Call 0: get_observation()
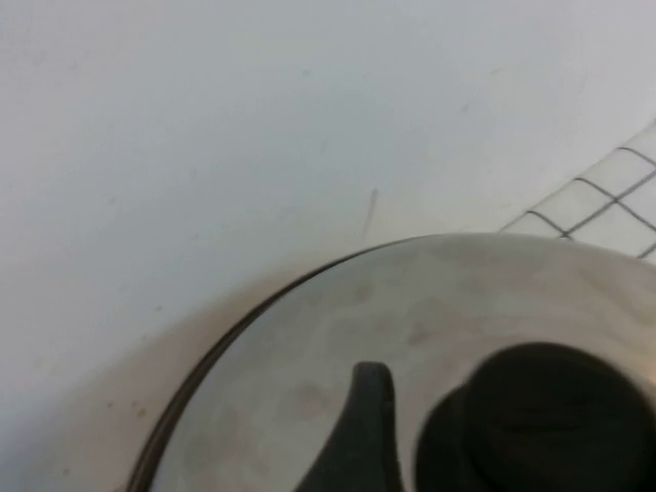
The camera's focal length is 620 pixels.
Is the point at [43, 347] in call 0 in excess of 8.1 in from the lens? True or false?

True.

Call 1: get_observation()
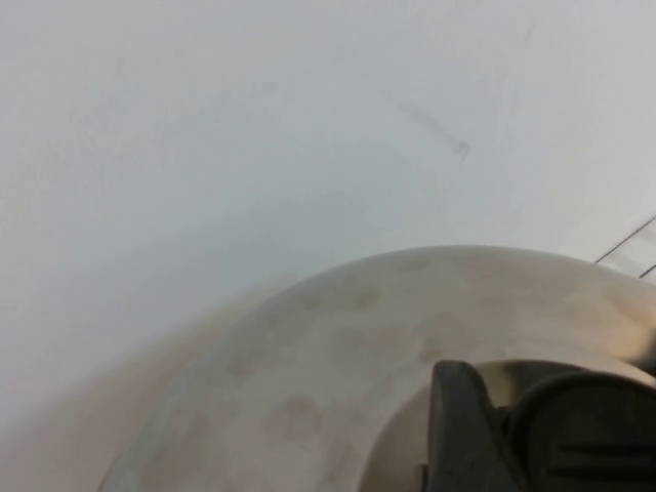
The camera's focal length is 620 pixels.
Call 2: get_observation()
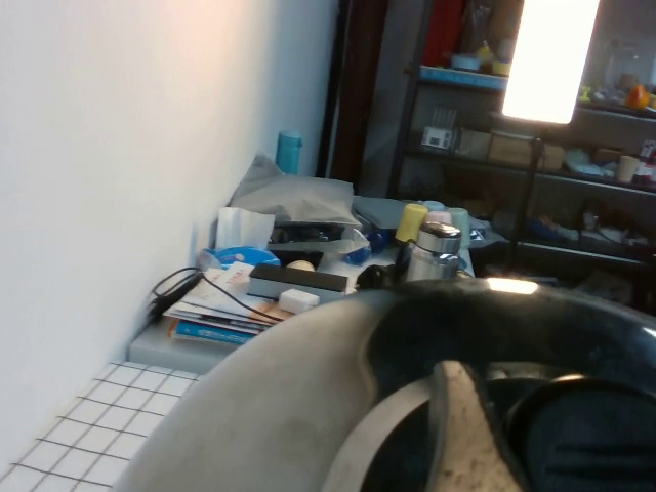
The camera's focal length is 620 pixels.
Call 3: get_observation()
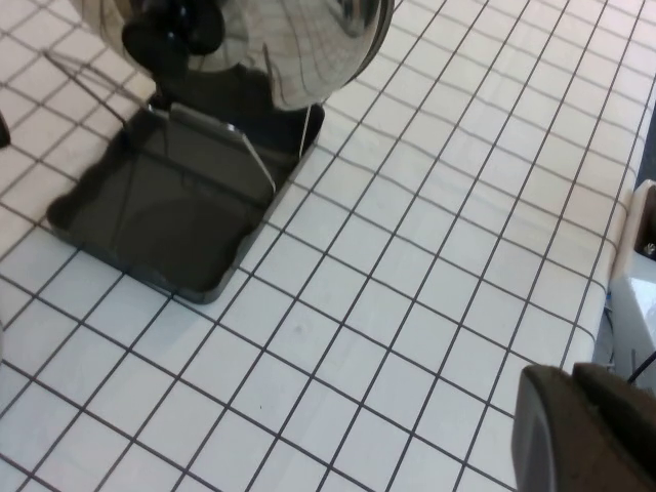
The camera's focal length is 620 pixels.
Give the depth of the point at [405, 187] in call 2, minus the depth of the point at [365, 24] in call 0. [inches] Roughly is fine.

119 in.

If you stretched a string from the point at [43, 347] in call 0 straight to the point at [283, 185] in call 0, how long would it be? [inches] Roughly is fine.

About 5 in.

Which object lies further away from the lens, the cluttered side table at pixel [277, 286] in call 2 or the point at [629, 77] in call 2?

The point at [629, 77] in call 2.

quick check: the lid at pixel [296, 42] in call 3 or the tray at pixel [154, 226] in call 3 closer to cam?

The lid.

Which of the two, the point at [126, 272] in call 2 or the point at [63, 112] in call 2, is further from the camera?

The point at [126, 272] in call 2.

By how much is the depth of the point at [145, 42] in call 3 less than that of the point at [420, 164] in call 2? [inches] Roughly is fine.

114 in.

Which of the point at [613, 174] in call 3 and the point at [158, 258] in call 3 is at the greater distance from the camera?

The point at [613, 174] in call 3.

